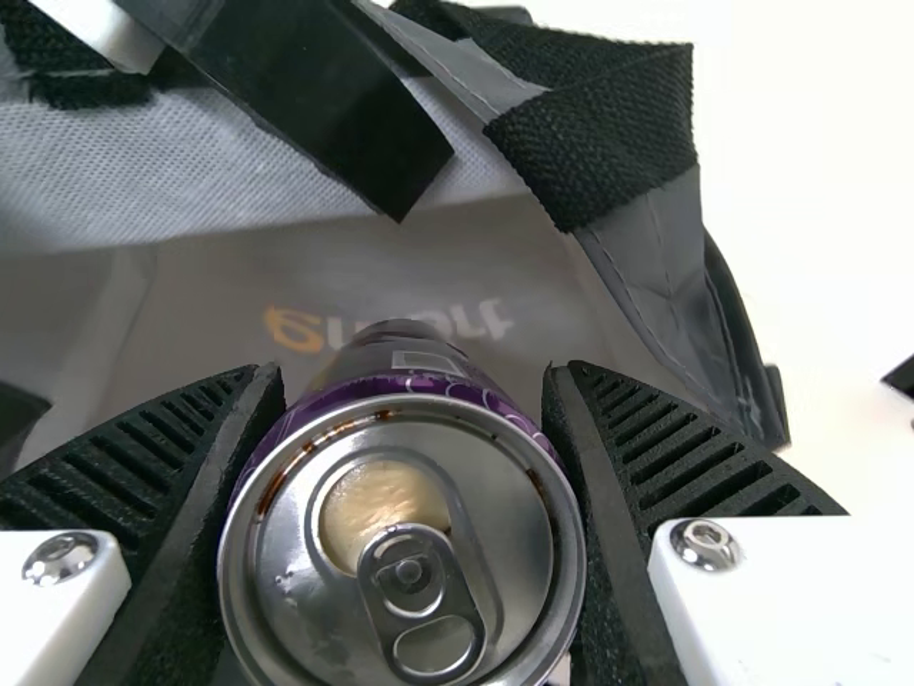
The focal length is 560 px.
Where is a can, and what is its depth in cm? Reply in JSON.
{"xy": [402, 546], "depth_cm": 7.9}
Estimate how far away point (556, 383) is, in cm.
11.0
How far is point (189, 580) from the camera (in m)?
0.071
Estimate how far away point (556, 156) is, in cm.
11.9
